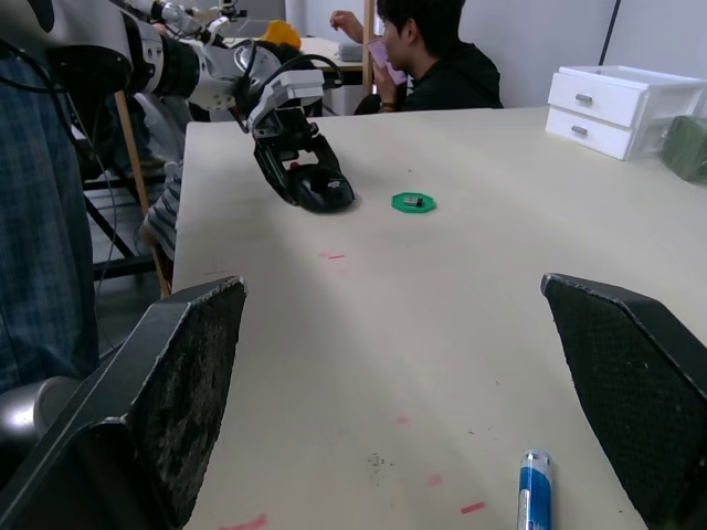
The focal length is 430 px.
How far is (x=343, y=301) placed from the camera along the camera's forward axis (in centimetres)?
31.7

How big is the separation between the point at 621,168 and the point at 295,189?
0.465m

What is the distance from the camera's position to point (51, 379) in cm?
35.9

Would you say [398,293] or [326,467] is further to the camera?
[398,293]

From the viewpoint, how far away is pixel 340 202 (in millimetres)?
452

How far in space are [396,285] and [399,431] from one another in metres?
0.135

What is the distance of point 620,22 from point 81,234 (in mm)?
1176

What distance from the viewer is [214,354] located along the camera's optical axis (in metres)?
0.081

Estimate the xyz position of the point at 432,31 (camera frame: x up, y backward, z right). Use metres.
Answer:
(0.562, -1.066, 0.188)

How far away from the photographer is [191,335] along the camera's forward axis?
0.070 m

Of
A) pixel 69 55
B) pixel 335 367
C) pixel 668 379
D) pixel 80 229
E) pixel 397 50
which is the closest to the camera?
pixel 668 379

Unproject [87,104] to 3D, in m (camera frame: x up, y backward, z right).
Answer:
(0.127, -0.352, -0.219)

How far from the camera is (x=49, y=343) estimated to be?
69.0cm

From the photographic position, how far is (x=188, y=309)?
0.232ft

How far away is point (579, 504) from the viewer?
0.190 metres

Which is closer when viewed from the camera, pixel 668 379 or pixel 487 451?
pixel 668 379

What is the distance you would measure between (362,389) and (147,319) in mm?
189

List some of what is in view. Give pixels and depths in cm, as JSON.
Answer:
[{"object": "person", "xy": [431, 61], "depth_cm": 113.1}, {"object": "battery", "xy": [531, 485], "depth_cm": 19.5}]
